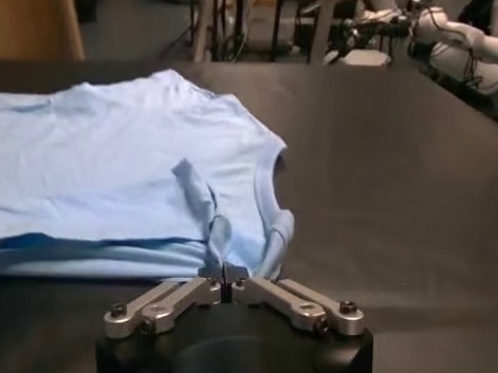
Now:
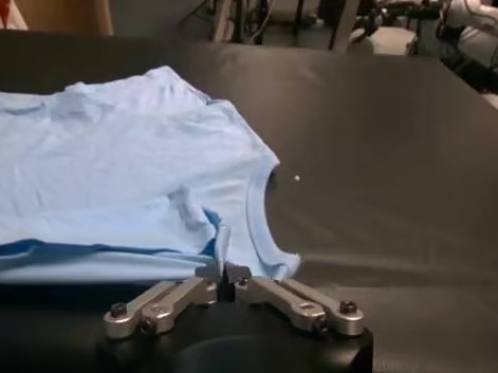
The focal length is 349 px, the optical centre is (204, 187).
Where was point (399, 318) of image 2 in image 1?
out of view
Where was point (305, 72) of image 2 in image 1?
[270, 85]
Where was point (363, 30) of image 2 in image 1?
[336, 52]
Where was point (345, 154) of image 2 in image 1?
[314, 169]
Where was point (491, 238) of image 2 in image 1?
[494, 260]
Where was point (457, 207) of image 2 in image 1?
[449, 224]
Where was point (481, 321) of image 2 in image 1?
out of view
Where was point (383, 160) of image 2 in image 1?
[358, 173]
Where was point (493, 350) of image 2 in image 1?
out of view
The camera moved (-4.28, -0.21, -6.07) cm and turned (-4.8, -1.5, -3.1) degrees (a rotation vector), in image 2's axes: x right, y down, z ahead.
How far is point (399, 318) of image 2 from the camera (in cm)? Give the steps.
Same point in image 1: out of view, so can't triangulate
Depth ≈ 24.9 cm
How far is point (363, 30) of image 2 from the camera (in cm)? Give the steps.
Same point in image 1: (336, 52)
Lens distortion: small
Corrected for the turn = (336, 52) rotated by (4.8, 1.5, 3.1) degrees = (360, 24)
Parallax in y = 24 − 30 = -6 px, too small to triangulate
Depth ≈ 178.2 cm
